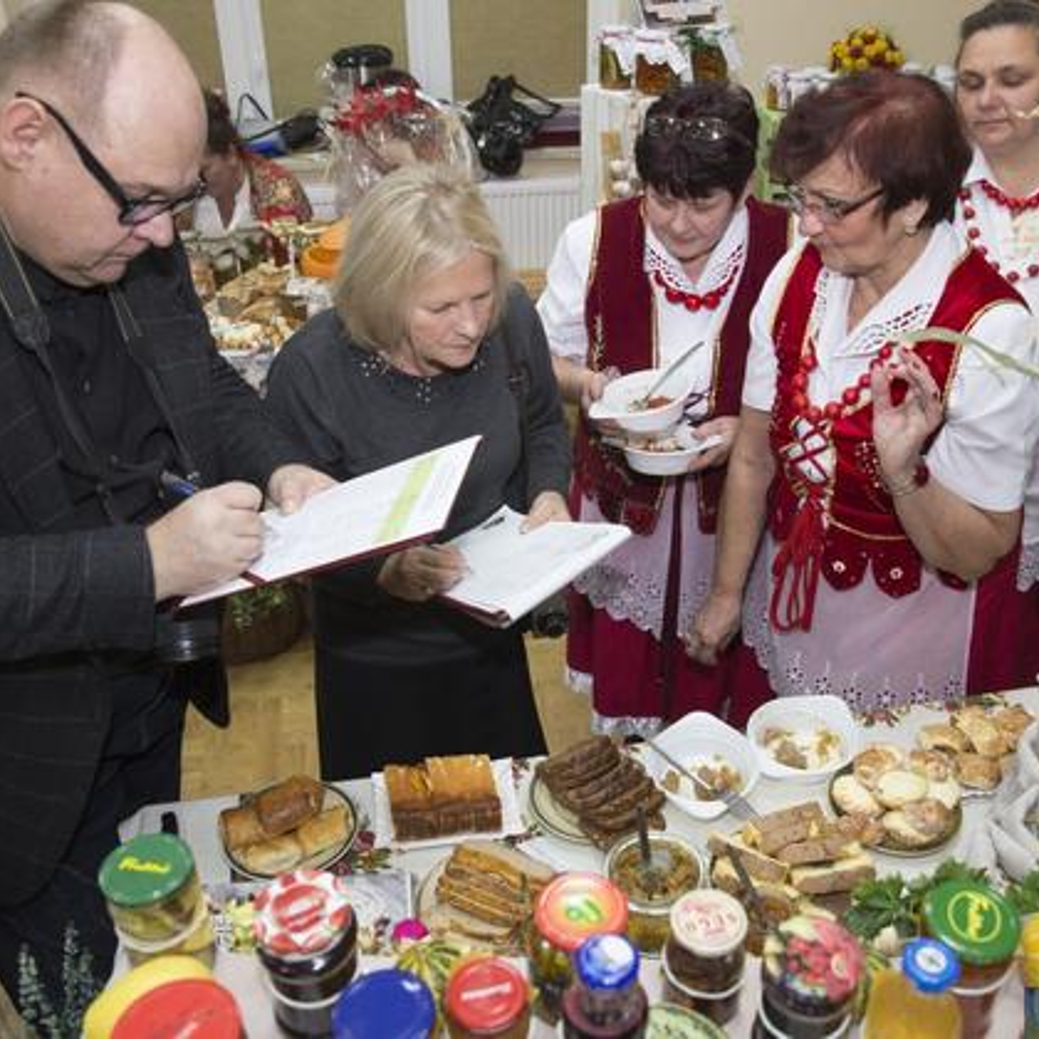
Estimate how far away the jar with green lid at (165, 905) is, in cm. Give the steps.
Edge pixels: (156, 832), (156, 957)
Physical span ≈ 12.3 cm
Span in the image = 957 − 832 = 125 px
Focal length ≈ 1110 px
Distance = focal length × physical span ÷ span in the image = 1110 × 12.3 ÷ 125 = 109.2 cm
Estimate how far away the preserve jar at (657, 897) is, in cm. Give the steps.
Edge pixels: (655, 835), (655, 953)
Physical span ≈ 13.9 cm
Span in the image = 953 − 835 = 118 px
Distance = focal length × physical span ÷ span in the image = 1110 × 13.9 ÷ 118 = 130.8 cm
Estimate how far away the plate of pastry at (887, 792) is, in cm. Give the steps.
Edge pixels: (828, 796), (963, 796)
Physical span ≈ 18.3 cm
Span in the image = 963 − 828 = 135 px
Distance = focal length × physical span ÷ span in the image = 1110 × 18.3 ÷ 135 = 150.5 cm
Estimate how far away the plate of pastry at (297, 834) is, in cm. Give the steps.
Edge pixels: (218, 826), (360, 826)
Physical span ≈ 18.9 cm
Span in the image = 360 − 218 = 142 px
Distance = focal length × physical span ÷ span in the image = 1110 × 18.9 ÷ 142 = 147.7 cm
